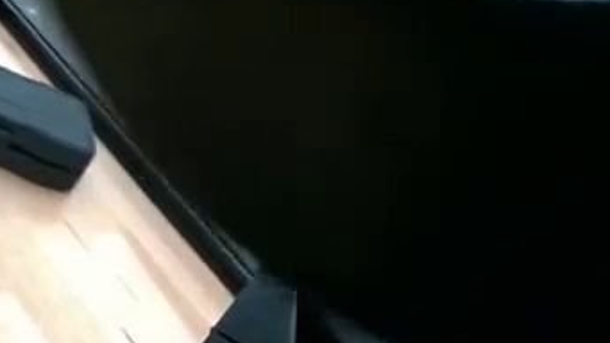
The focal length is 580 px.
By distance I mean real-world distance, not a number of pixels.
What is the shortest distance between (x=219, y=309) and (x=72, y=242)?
0.122 metres

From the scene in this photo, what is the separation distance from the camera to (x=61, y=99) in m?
0.436

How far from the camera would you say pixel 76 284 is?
1.137 feet

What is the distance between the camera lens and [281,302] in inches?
3.39

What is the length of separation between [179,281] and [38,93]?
178mm

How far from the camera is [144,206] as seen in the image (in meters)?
0.475

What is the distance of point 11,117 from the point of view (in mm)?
370

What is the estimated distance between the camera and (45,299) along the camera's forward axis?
0.321 meters

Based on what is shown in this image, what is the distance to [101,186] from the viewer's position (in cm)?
45.4

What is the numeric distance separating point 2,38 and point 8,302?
33.9 cm

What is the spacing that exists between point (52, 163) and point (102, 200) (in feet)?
0.187

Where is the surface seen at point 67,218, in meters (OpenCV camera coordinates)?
(-0.168, 0.033, 0.392)

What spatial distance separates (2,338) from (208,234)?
8.30 inches

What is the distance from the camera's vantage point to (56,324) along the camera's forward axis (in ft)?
1.021

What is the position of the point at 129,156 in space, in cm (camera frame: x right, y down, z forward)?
(-15.6, -1.4, 50.0)

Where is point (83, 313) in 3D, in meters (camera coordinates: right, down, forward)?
(-0.133, 0.085, 0.332)

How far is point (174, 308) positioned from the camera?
396mm
